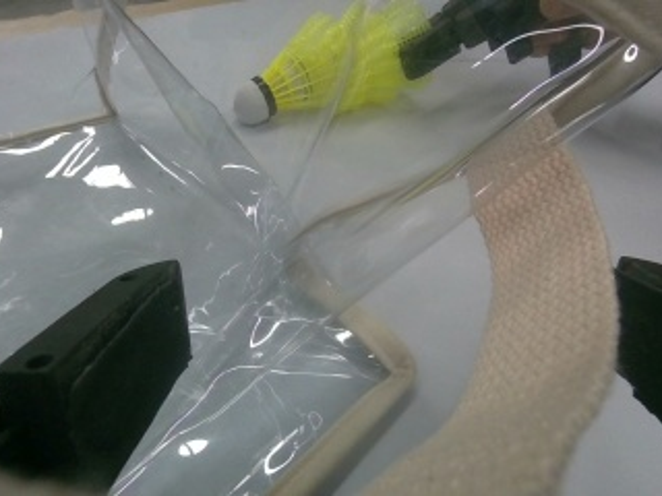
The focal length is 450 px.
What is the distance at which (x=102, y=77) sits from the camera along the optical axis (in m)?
0.313

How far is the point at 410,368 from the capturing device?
0.164 m

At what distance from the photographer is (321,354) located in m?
0.168

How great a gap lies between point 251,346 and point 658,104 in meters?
0.433

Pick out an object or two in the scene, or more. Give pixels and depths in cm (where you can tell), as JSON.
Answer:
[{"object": "beige woven strap", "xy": [543, 300]}, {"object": "shuttlecock", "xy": [325, 67], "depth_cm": 29.6}, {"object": "clear plastic bag", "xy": [98, 218]}]

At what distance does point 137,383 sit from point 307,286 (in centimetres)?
12.5

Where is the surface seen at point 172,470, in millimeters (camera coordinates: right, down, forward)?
(-47, 67, 135)

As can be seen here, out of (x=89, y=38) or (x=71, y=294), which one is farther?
(x=89, y=38)

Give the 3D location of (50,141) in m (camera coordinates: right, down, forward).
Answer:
(-0.155, -0.059, 0.253)

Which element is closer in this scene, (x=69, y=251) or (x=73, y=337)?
(x=73, y=337)

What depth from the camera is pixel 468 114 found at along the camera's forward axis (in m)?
0.334

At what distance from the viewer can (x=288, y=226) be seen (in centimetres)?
22.4

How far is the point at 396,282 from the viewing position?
203 millimetres

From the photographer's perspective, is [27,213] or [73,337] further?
[27,213]

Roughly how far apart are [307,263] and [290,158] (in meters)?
0.087

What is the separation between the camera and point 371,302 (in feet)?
0.635

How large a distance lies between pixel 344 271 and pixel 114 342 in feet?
0.472

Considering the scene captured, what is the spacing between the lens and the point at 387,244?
21.7 cm
